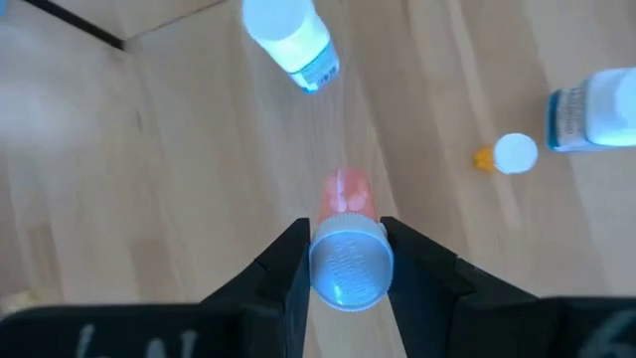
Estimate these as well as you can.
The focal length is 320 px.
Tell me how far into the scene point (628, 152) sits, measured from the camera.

0.253 m

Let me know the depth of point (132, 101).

0.350 m

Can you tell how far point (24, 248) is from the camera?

0.379 m

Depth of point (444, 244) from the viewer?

0.280 m

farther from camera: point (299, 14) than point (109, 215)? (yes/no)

No

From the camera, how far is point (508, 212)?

0.270 m

